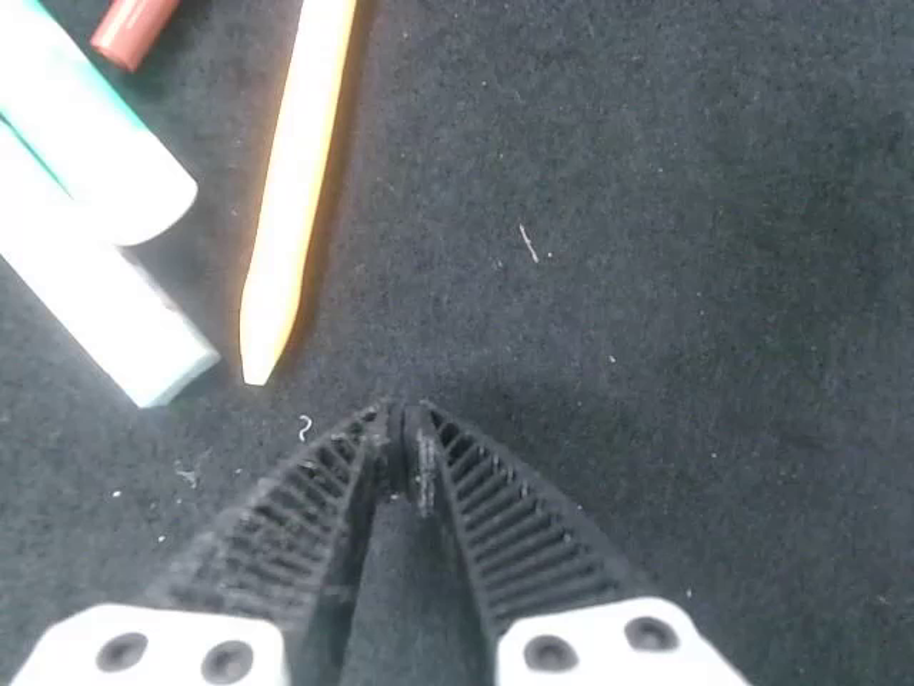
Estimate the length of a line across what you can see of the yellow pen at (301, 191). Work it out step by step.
Physical size ≈ 1.2 cm
Edges: (264, 184), (323, 196)
Size in pixels = √((323 - 264)² + (196 - 184)²) = 60 px
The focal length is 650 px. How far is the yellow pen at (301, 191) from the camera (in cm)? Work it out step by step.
Distance = focal length × physical size / size in pixels = 650 × 1.2 / 60 = 13.0 cm
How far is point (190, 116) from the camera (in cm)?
14.4
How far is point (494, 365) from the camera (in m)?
0.147
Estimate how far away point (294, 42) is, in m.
0.148
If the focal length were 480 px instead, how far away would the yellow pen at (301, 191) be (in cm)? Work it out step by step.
Distance = focal length × physical size / size in pixels = 480 × 1.2 / 60 = 9.6 cm
